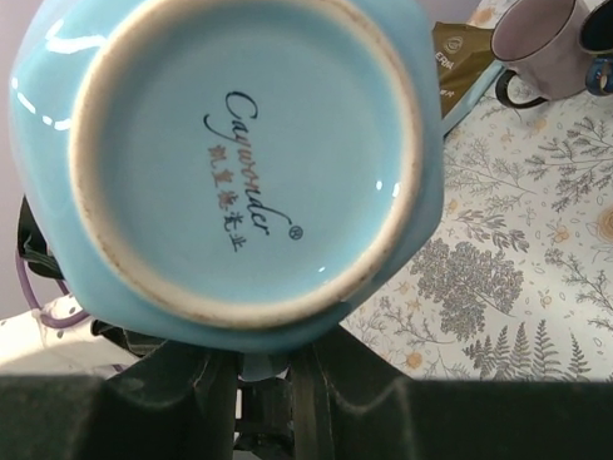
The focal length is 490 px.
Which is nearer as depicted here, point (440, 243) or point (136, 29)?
point (136, 29)

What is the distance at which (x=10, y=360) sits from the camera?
1.233 ft

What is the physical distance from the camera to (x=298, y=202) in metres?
0.068

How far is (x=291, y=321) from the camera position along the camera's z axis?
0.234ft

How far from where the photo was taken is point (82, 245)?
64 mm

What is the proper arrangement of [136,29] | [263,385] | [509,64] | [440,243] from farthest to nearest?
[440,243]
[263,385]
[509,64]
[136,29]

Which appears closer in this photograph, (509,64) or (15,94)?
(15,94)

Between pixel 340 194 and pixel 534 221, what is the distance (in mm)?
508

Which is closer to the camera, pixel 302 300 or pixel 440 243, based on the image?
pixel 302 300

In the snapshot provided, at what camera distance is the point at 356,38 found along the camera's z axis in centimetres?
6.3

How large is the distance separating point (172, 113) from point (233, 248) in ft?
0.066

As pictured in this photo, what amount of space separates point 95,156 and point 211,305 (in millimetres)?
25

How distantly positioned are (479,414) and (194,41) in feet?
0.168

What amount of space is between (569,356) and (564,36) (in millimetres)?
297

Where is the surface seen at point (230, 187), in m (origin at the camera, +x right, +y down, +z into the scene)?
(-0.010, -0.006, 0.066)

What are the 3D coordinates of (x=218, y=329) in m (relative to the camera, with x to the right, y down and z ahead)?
(-0.013, 0.015, 0.073)

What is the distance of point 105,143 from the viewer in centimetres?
6.1

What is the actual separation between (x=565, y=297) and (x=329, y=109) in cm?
46.9

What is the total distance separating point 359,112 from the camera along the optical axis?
0.067 metres

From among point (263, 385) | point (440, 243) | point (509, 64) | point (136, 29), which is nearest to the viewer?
point (136, 29)

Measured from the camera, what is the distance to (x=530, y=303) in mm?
490

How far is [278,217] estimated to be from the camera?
0.224 feet

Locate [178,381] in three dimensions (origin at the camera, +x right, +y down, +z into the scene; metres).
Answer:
(-0.019, 0.023, 0.074)
